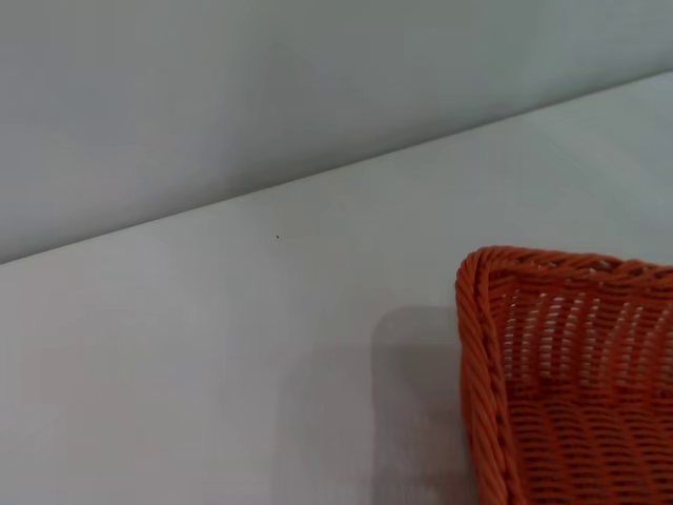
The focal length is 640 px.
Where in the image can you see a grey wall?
(264,96)

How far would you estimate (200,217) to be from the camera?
469mm

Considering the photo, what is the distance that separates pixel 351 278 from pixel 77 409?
18.7 cm

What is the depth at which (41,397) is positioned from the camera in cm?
36.4

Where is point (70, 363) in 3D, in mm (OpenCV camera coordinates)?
(-153, 64, 382)

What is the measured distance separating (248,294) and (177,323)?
0.049 m

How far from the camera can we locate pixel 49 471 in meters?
0.337

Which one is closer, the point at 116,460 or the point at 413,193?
the point at 116,460

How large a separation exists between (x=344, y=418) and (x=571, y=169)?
308mm

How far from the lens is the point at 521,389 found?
38.7 cm

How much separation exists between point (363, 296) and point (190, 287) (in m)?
0.115

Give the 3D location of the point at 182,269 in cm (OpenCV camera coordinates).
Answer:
(-10.0, 1.0, 43.6)

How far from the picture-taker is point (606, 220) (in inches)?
19.85

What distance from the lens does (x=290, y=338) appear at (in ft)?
1.311

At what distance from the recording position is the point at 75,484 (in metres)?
0.334

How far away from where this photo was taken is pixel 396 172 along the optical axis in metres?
0.512

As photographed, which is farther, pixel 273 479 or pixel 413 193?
pixel 413 193
